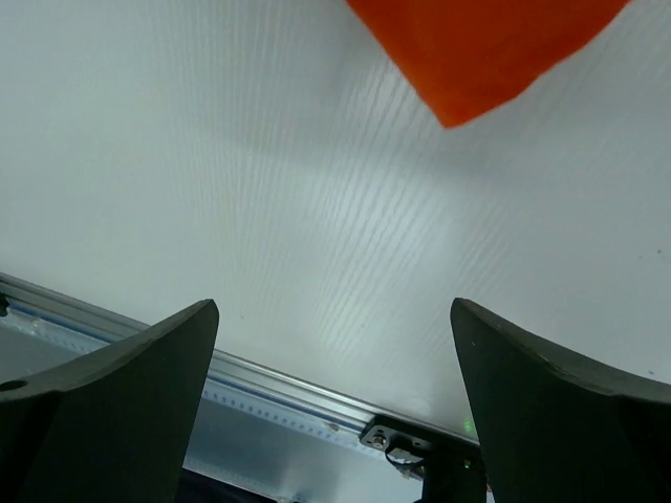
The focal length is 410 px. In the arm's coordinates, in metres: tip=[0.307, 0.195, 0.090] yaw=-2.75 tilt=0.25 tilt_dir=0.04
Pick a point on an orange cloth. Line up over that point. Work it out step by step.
Orange cloth: at (469, 55)
Spot straight below the gripper: (372, 179)
Error right in the picture: about 0.033 m
Error up in the picture: about 0.066 m
Picture right, in the arm's axes = (cos(yaw), sin(yaw)) = (cos(-2.75), sin(-2.75)) = (-0.924, -0.382)
Picture up, in the arm's axes = (-sin(yaw), cos(yaw)) = (0.382, -0.924)
Move = error right * picture right + error up * picture up = 0.033 * (-0.924, -0.382) + 0.066 * (0.382, -0.924) = (-0.005, -0.074) m
New position = tip + move = (0.307, 0.195) + (-0.005, -0.074) = (0.302, 0.121) m
Distance to move = sqrt((-0.005)^2 + (-0.074)^2) = 0.074 m
Lined up before moving (within 0.02 m)? 0.074 >= 0.02, so no
